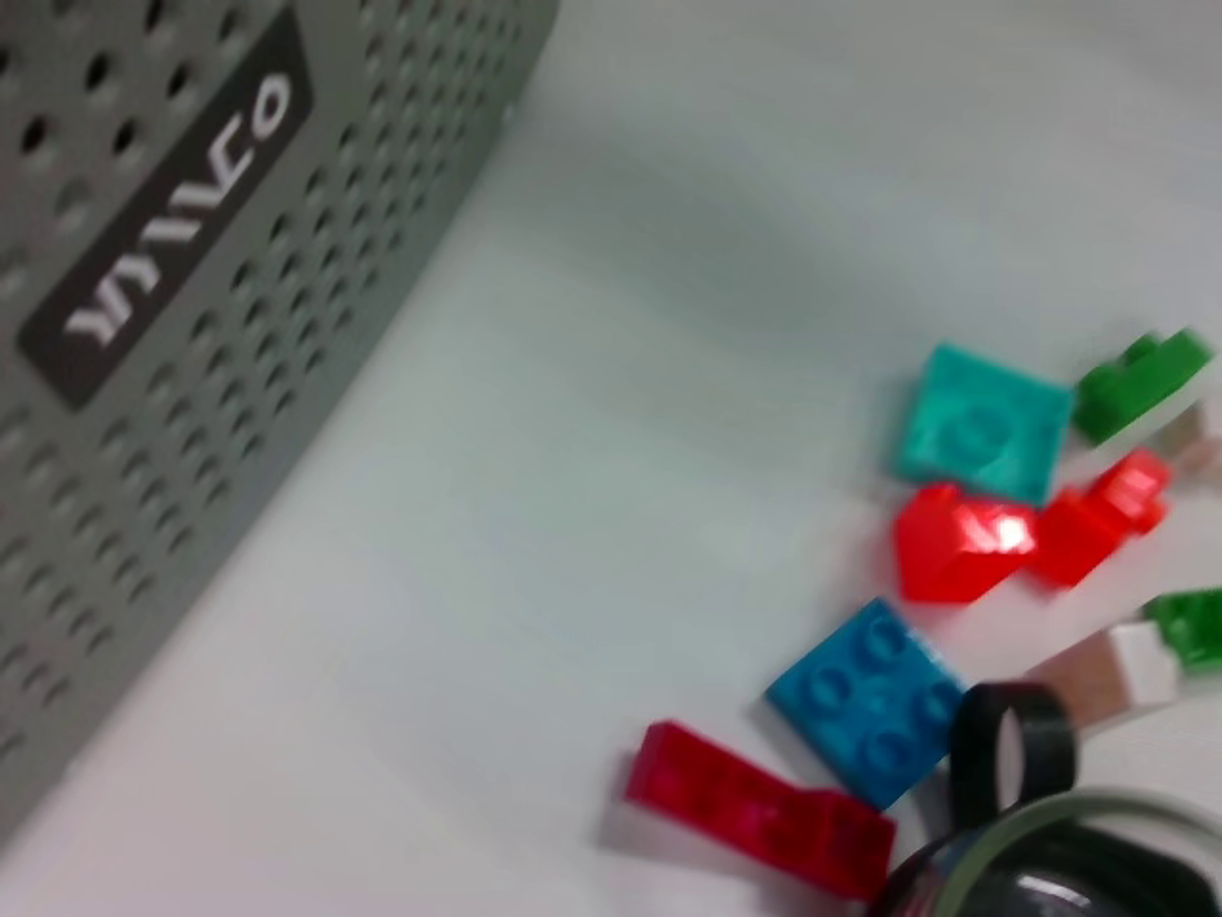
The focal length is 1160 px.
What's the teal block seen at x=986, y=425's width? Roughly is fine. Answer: 3 centimeters
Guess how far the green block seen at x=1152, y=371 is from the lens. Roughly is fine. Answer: 27 centimeters
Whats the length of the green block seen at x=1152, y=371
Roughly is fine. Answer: 3 centimeters
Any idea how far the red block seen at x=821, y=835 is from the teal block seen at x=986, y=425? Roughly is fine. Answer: 10 centimeters
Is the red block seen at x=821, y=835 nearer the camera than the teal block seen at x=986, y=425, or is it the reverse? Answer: the red block
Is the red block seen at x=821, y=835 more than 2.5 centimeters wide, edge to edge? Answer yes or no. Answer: no
